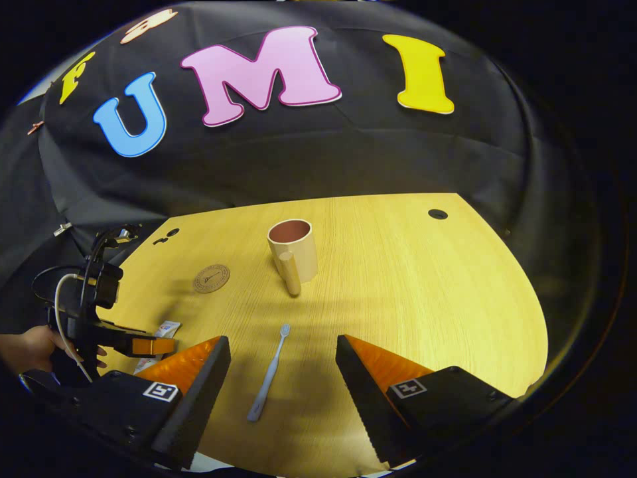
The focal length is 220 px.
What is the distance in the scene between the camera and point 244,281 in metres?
0.41

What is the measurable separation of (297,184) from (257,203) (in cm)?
16.9

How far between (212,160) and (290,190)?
0.892ft

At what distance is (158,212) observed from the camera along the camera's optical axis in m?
0.71

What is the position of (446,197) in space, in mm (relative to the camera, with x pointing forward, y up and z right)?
(606, 153, 429)

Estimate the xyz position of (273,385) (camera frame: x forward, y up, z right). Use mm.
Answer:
(223, -225, -49)

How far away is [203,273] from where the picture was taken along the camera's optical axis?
45.2cm

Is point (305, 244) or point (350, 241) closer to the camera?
point (305, 244)

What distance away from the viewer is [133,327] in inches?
12.01

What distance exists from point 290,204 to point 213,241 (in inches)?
11.01

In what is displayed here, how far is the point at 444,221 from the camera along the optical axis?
19.67 inches

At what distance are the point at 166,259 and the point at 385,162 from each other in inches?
28.40

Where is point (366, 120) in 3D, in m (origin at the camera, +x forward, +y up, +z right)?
(0.474, 0.348, 0.142)

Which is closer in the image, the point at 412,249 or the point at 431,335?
the point at 431,335

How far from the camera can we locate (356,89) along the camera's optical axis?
40.5 centimetres

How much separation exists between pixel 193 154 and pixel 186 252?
1.140 ft

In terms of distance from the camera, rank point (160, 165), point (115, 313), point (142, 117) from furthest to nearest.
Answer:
point (160, 165)
point (142, 117)
point (115, 313)

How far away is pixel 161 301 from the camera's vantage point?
1.234 feet

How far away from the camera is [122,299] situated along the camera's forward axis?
0.37 m

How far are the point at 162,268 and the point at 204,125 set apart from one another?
1.574 feet

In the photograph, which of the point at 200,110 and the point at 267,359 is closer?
the point at 267,359

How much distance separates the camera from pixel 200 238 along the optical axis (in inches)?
23.20

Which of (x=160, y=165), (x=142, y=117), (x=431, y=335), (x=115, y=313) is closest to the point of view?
(x=431, y=335)
